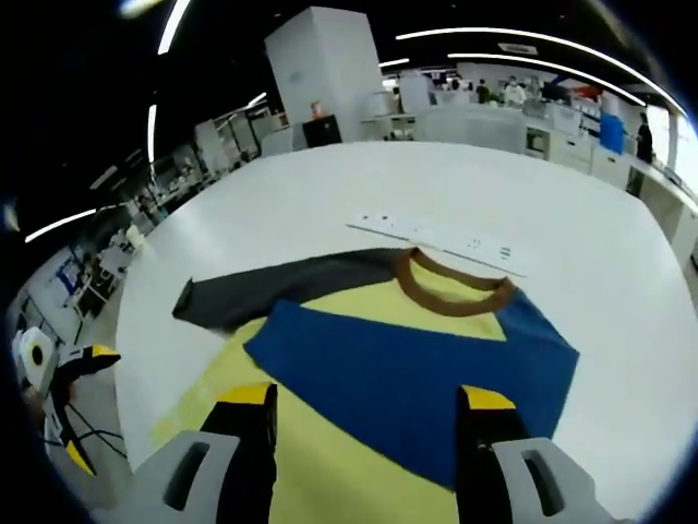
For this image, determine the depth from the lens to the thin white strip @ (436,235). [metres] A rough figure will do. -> 0.32 metres.
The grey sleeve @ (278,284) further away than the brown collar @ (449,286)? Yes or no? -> Yes.
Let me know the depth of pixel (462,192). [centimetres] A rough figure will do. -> 40 centimetres.
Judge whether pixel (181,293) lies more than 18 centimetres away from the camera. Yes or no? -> Yes.
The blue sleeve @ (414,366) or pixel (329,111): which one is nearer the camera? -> The blue sleeve @ (414,366).
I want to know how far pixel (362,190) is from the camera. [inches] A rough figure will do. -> 19 inches.
